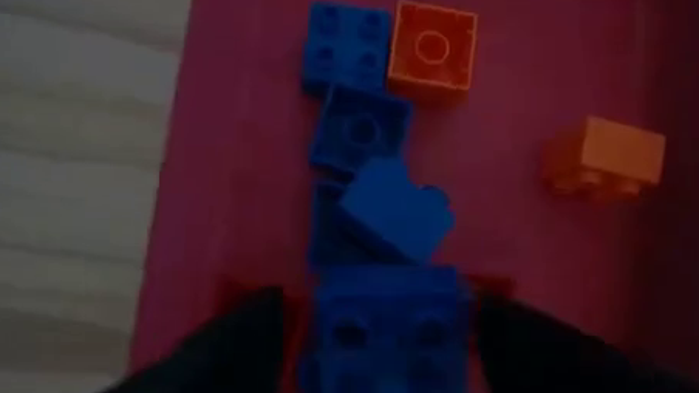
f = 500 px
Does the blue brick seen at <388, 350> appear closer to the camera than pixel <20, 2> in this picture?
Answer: yes
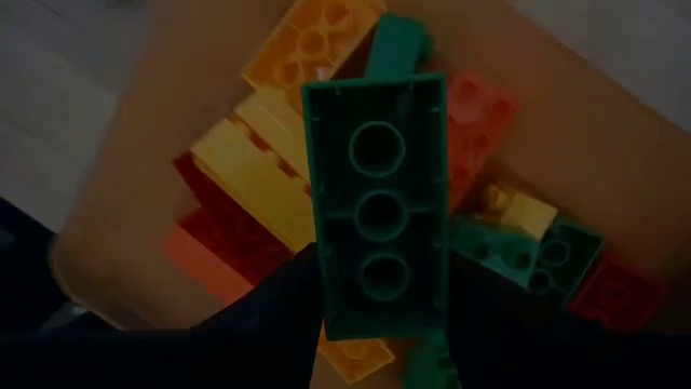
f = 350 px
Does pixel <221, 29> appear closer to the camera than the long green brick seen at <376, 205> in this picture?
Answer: no
